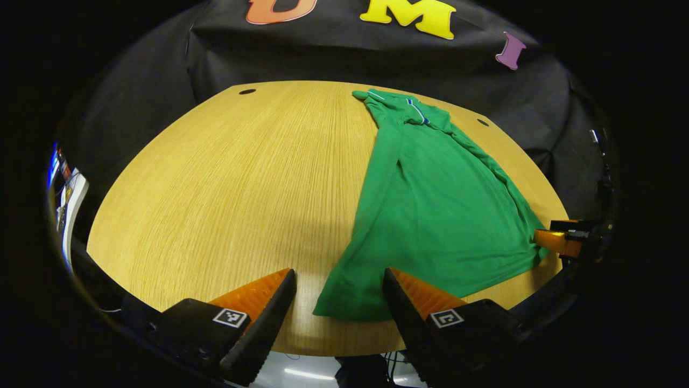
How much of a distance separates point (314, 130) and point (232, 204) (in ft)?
0.545

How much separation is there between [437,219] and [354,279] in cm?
11.0

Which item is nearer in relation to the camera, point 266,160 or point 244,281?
point 244,281

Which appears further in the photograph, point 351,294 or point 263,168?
point 263,168

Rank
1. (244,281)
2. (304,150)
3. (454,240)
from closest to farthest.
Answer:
1. (244,281)
2. (454,240)
3. (304,150)

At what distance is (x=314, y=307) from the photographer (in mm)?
102

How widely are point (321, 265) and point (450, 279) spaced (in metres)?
0.120

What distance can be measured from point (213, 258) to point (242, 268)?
0.031 metres

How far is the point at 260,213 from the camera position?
14.5 centimetres

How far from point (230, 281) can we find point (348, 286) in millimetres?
96

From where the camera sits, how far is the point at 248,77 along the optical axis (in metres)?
0.407

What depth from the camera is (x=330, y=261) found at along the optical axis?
127mm

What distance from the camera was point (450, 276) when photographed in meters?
0.123

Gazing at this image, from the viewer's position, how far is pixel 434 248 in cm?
14.1

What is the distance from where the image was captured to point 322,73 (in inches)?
17.49

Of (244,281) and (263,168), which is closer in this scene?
(244,281)

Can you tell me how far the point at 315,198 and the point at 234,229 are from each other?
0.085 metres

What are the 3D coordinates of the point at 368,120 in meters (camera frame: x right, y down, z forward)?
(0.045, -0.149, 0.276)

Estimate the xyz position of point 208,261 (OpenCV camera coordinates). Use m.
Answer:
(-0.119, 0.065, 0.107)

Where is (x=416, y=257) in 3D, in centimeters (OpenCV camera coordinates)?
(6.5, 6.3, 13.5)

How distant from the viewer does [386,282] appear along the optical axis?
0.109 m

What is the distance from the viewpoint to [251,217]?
0.141 m

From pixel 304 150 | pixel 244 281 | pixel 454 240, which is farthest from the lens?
pixel 304 150
